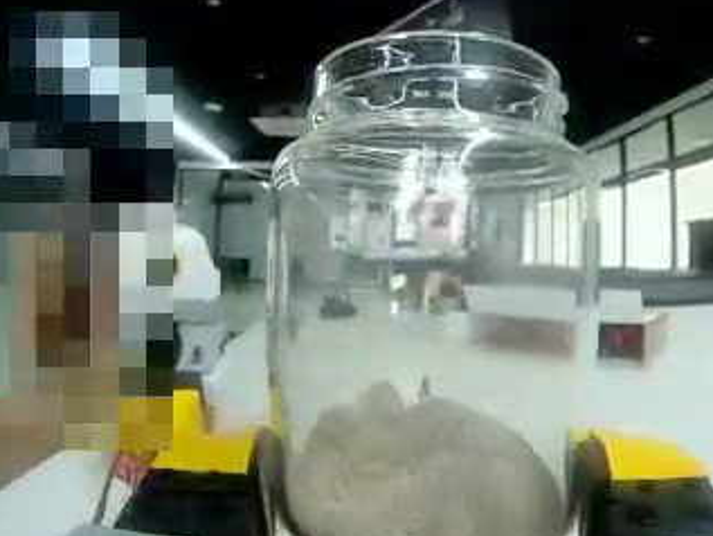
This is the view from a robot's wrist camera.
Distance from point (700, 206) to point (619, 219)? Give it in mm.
1271 millimeters
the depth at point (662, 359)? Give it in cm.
48.6 centimeters
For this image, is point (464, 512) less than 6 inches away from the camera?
Yes
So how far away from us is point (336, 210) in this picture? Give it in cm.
7.7 centimeters
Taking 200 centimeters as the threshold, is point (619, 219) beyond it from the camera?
Yes
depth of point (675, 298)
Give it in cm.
205.1 centimeters
